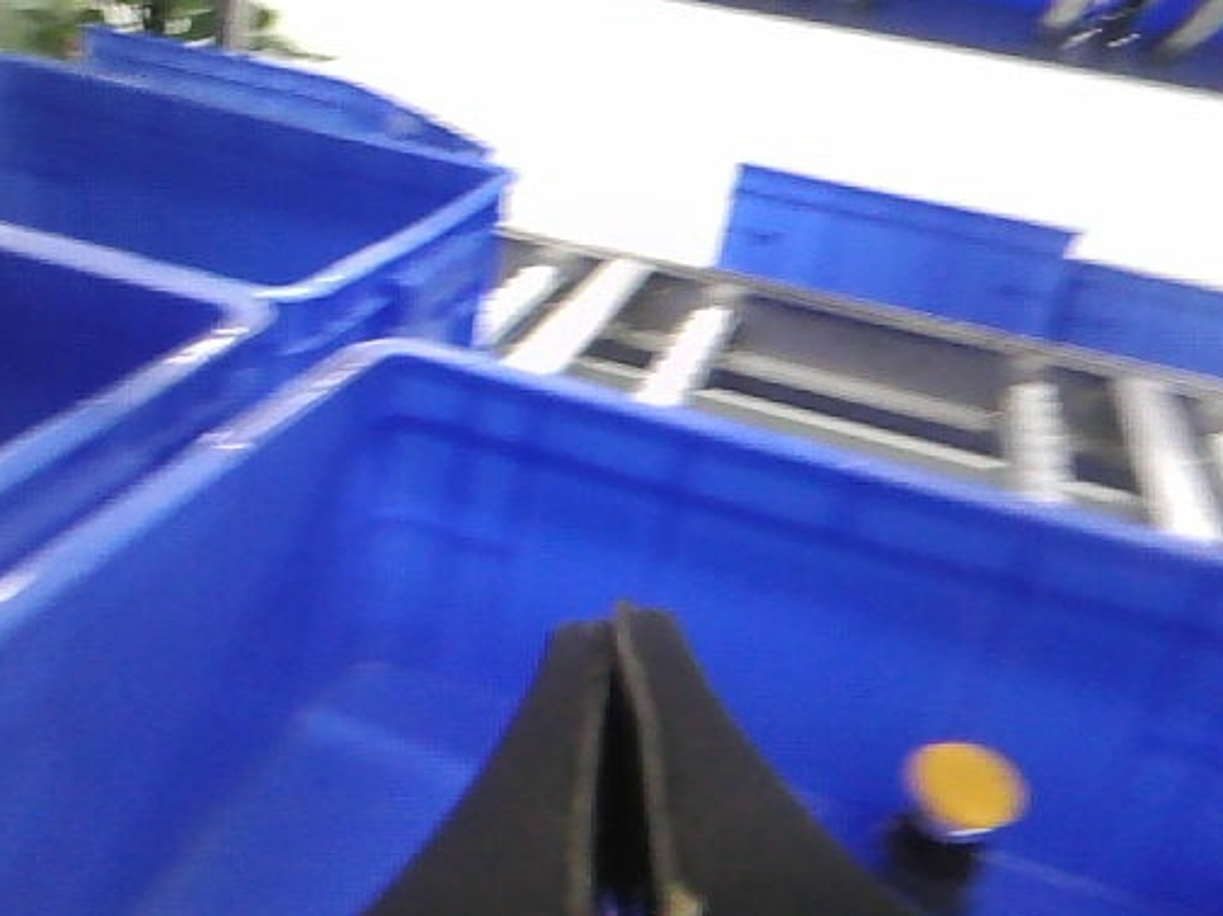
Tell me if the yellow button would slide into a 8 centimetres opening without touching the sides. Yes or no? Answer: yes
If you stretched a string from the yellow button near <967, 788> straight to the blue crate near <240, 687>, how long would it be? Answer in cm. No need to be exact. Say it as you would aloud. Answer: twenty-six centimetres
